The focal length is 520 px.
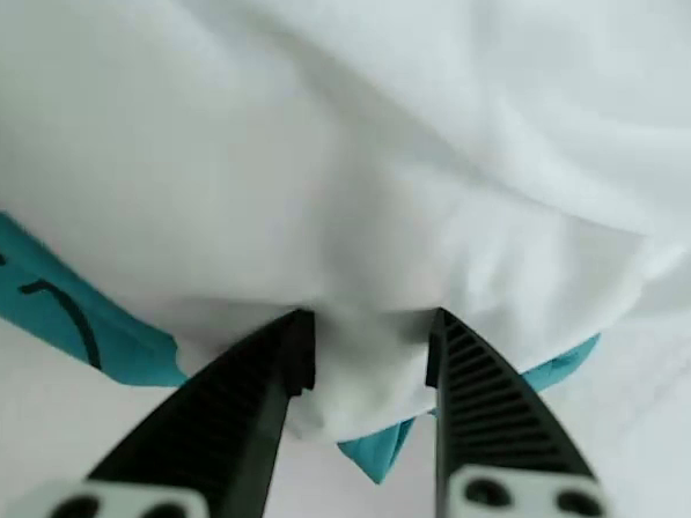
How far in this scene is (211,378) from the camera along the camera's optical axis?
122mm

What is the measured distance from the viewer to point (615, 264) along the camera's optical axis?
0.168 metres

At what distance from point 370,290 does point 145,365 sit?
0.212 feet

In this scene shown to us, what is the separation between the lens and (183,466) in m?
0.099

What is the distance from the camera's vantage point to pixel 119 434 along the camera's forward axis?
0.547ft

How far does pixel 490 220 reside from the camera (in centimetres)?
15.7

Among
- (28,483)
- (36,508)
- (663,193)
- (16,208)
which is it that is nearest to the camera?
(36,508)

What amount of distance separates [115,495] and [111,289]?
0.165 ft

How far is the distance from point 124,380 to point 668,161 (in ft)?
0.498

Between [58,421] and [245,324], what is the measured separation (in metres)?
0.069

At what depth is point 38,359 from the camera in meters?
0.149

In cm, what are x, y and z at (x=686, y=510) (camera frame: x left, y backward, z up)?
(-13.9, -21.4, -10.2)

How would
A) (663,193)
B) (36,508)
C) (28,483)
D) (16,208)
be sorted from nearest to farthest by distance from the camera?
(36,508) < (16,208) < (663,193) < (28,483)

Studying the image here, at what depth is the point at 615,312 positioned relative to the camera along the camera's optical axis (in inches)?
6.85

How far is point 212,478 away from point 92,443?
3.60 inches

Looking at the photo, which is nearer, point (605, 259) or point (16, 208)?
point (16, 208)

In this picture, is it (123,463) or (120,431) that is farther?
(120,431)

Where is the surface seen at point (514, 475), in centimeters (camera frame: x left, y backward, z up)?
(-2.9, -9.0, -3.7)

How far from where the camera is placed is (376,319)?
0.520 ft

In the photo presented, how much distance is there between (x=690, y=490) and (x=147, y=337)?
0.697 feet

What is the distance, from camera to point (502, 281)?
0.161 m

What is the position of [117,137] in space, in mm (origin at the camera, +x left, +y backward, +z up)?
(56, -127, 30)

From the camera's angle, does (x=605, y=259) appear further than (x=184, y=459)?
Yes
